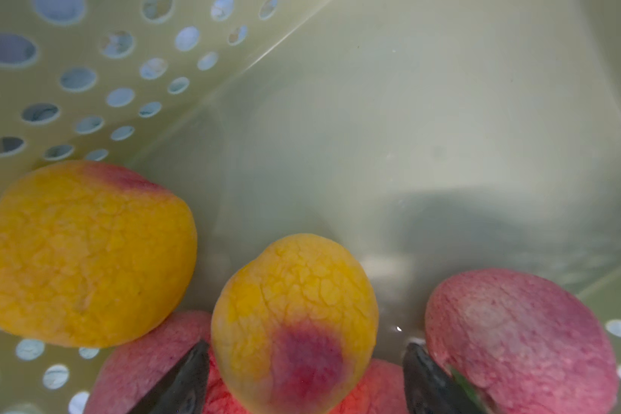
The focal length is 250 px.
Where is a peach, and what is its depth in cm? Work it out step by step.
Pixel: (295, 310)
Endpoints: (228, 387), (364, 272)
Span in the image = √((364 - 228)² + (387 - 272)²) = 178 px
Actual span ≈ 6.3 cm
Depth = focal length × actual span / span in the image = 250 × 6.3 / 178 = 8.8 cm
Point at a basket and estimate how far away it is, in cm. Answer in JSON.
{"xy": [439, 133], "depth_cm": 12.5}
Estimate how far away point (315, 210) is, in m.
0.132
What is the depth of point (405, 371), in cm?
9.4
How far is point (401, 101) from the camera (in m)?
0.123
